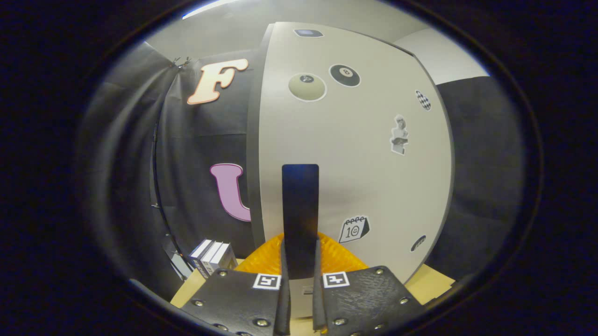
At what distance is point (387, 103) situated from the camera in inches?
6.07

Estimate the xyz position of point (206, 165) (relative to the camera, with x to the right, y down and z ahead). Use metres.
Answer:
(-0.302, -0.030, 0.412)

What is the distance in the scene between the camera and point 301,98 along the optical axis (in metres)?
0.13

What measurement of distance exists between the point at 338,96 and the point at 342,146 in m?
0.06

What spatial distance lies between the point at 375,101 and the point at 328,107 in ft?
0.22

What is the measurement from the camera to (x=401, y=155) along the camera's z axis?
0.542ft

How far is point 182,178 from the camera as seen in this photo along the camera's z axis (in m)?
0.39

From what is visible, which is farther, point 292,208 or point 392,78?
point 392,78

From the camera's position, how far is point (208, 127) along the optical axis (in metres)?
0.40

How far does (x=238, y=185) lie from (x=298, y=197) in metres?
0.38

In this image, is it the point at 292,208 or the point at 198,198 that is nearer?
the point at 292,208

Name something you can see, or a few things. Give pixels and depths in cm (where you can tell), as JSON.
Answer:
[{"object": "light wooden tabletop", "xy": [434, 282]}, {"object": "dark flat bar", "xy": [300, 210], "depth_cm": 11.5}]

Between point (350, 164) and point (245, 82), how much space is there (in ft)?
1.66

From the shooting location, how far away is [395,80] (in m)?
0.16

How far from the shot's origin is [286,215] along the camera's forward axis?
0.375 feet

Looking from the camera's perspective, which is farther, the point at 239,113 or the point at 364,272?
the point at 239,113

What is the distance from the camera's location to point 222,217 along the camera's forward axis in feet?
1.43

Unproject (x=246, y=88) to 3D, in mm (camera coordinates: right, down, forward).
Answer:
(-191, -333, 418)
